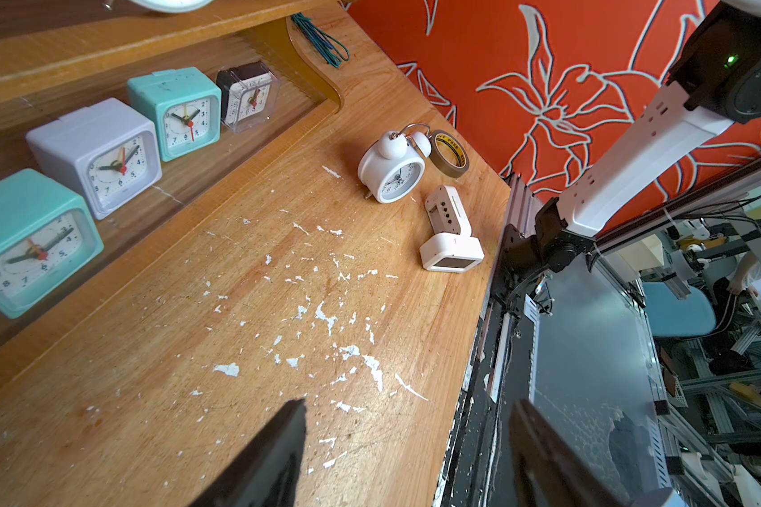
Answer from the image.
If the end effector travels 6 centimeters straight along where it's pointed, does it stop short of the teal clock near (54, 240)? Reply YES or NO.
YES
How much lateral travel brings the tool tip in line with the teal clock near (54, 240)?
left 21.1 centimeters
